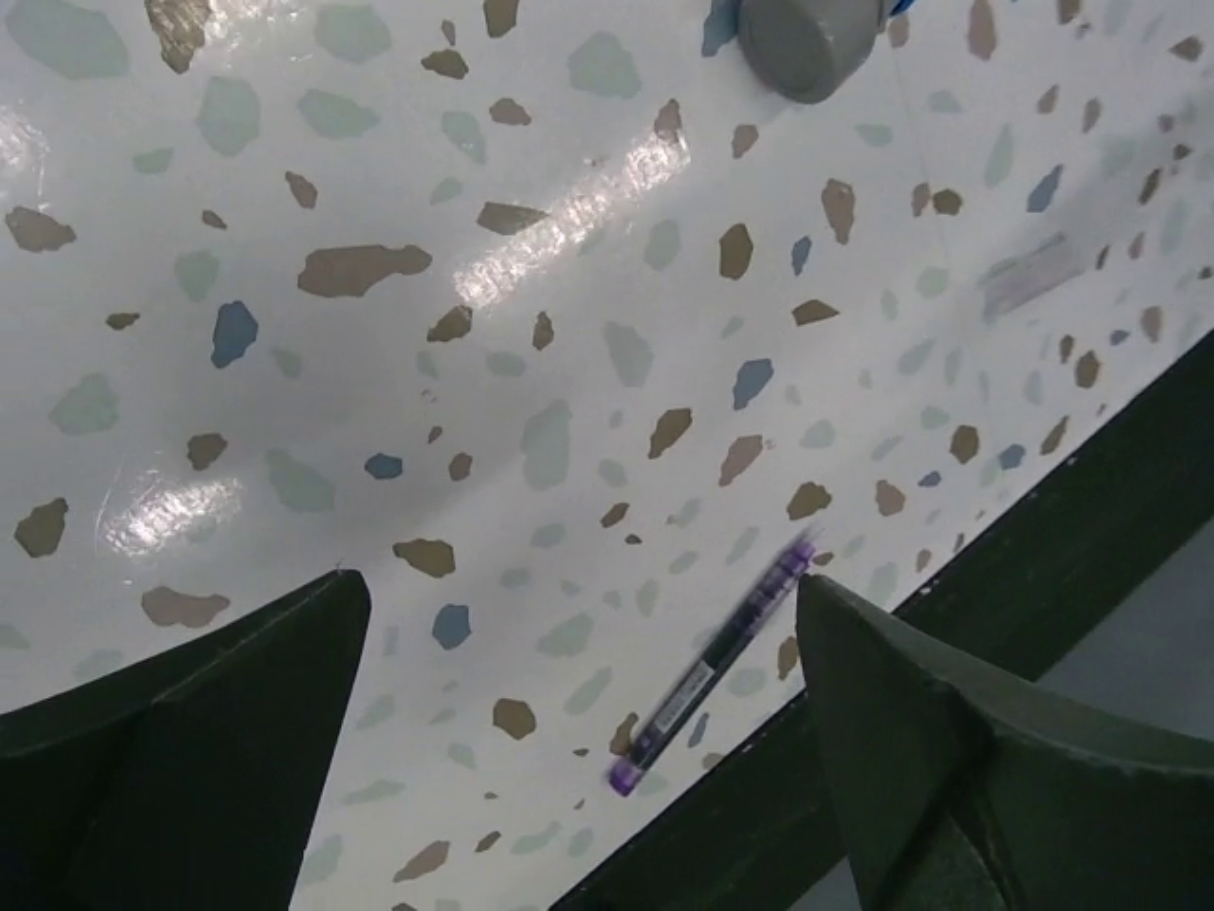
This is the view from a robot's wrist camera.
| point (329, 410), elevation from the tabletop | 0.0in |
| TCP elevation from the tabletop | 2.9in |
